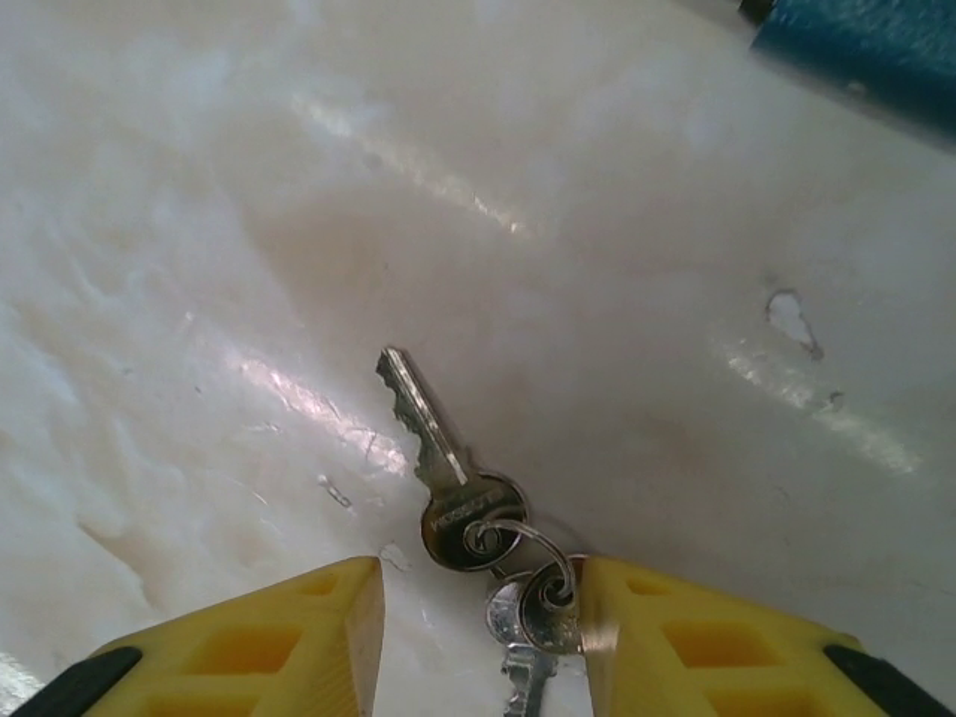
Robot, how far up or down in your own frame do you need to shift to line up with the key near (430, 439) (inches)? Answer: Up: 0.5 inches.
how much left or right till im lined up with the blue padlock near (867, 45)
Give it in inches. Answer: Right: 1.9 inches.
Camera distance of the blue padlock near (867, 45) (inches)? Answer: 2.9 inches.
What forward distance along the approach axis separates the fingertips from the key near (430, 439) (inches)? Answer: 0.8 inches.
vertical offset, wrist-cam image, gripper line to the blue padlock near (867, 45)
Give it in inches. Answer: Up: 3.0 inches.
